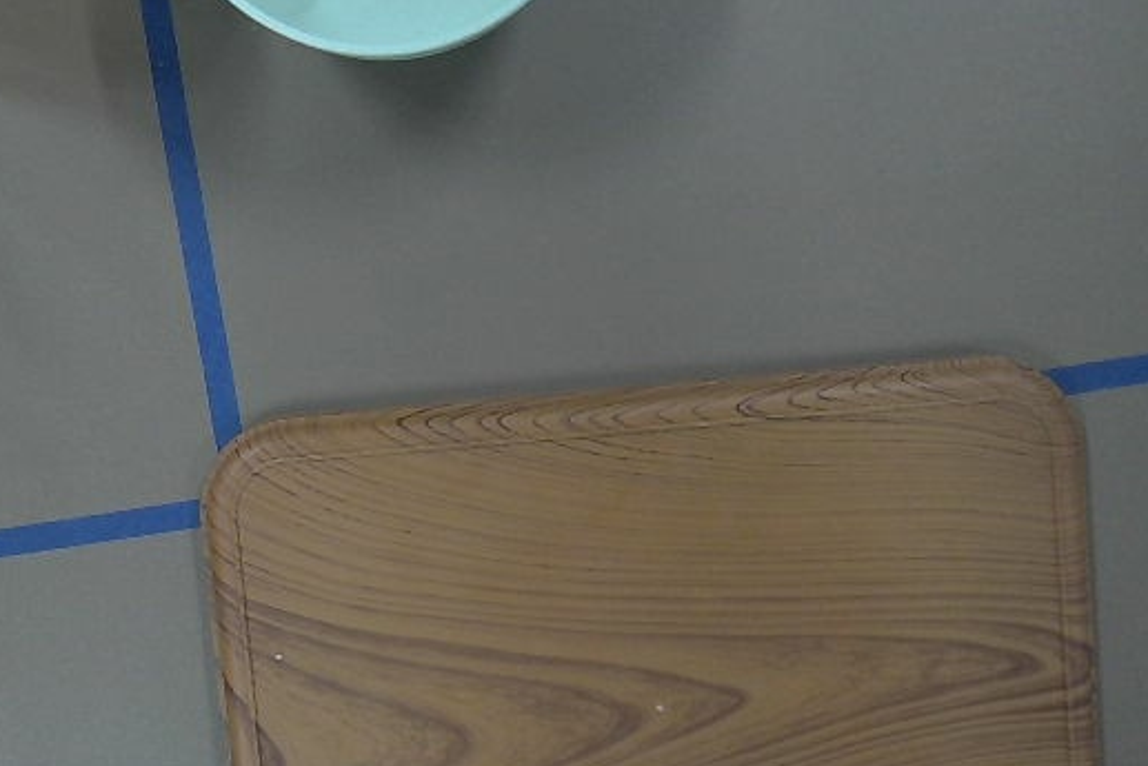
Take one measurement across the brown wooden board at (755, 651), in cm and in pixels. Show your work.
True span ≈ 29.7 cm
Endpoints: (224, 678), (1092, 634)
Span in pixels = √((1092 - 224)² + (678 - 634)²) = 869 px
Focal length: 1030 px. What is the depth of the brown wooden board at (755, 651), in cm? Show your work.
Depth = focal length · true span / span in pixels = 1030 · 29.7 / 869 = 35.2 cm
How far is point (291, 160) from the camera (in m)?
0.36
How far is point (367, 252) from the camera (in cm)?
36.0
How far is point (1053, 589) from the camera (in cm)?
35.0
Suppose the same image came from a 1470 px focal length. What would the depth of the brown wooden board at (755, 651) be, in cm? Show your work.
Depth = focal length · true span / span in pixels = 1470 · 29.7 / 869 = 50.2 cm
